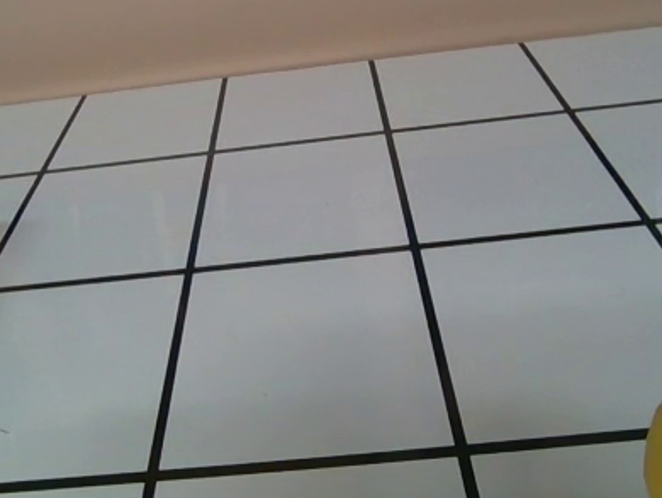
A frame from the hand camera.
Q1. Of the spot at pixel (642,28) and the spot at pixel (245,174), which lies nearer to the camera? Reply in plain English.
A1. Checking the spot at pixel (642,28) against the spot at pixel (245,174), the one with less depth is the spot at pixel (245,174).

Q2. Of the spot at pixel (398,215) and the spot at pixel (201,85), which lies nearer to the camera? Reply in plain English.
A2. Checking the spot at pixel (398,215) against the spot at pixel (201,85), the one with less depth is the spot at pixel (398,215).

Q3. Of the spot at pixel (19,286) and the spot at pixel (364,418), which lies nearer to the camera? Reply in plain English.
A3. Checking the spot at pixel (19,286) against the spot at pixel (364,418), the one with less depth is the spot at pixel (364,418).

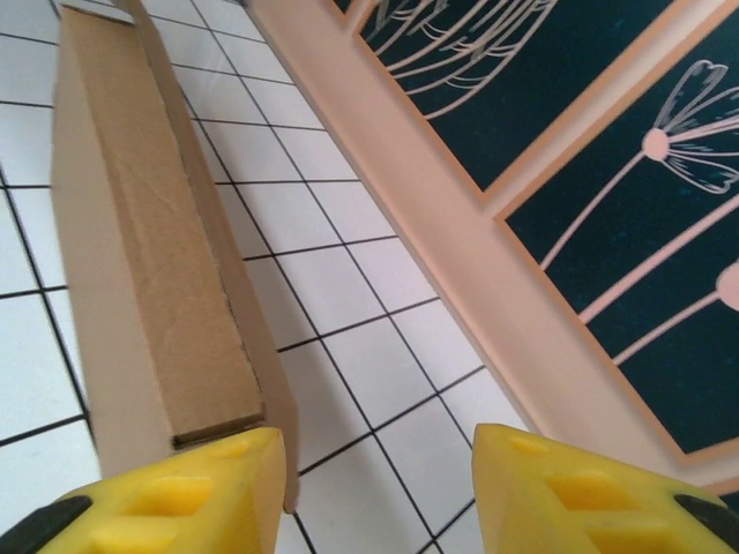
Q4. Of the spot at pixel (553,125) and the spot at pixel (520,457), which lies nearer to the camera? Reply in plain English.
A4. Checking the spot at pixel (553,125) against the spot at pixel (520,457), the one with less depth is the spot at pixel (520,457).

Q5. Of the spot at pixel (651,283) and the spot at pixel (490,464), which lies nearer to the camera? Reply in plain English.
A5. Checking the spot at pixel (651,283) against the spot at pixel (490,464), the one with less depth is the spot at pixel (490,464).

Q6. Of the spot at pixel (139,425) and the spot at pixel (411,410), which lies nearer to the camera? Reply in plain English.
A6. Checking the spot at pixel (139,425) against the spot at pixel (411,410), the one with less depth is the spot at pixel (139,425).

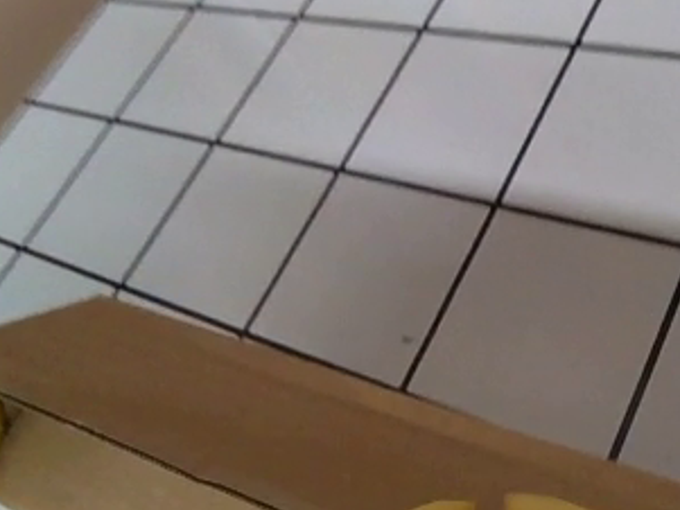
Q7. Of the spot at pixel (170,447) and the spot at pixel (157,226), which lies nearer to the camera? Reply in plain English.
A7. Checking the spot at pixel (170,447) against the spot at pixel (157,226), the one with less depth is the spot at pixel (170,447).

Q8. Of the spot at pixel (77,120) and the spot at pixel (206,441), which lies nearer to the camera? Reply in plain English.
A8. Checking the spot at pixel (77,120) against the spot at pixel (206,441), the one with less depth is the spot at pixel (206,441).

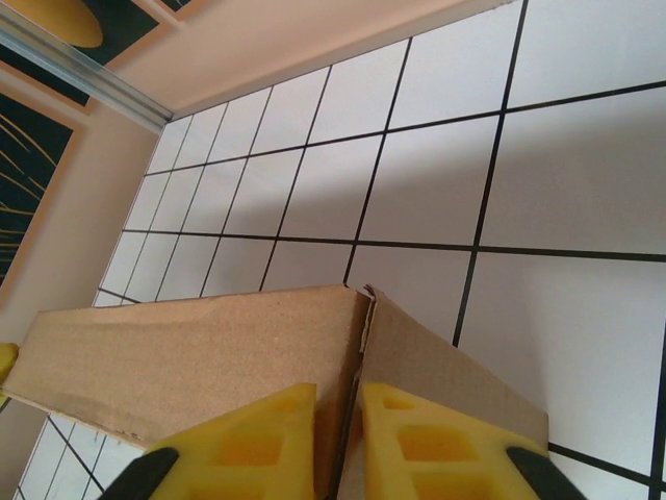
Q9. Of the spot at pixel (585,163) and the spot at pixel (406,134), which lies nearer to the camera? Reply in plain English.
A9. Checking the spot at pixel (585,163) against the spot at pixel (406,134), the one with less depth is the spot at pixel (585,163).

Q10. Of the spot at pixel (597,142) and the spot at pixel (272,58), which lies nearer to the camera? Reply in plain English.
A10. Checking the spot at pixel (597,142) against the spot at pixel (272,58), the one with less depth is the spot at pixel (597,142).

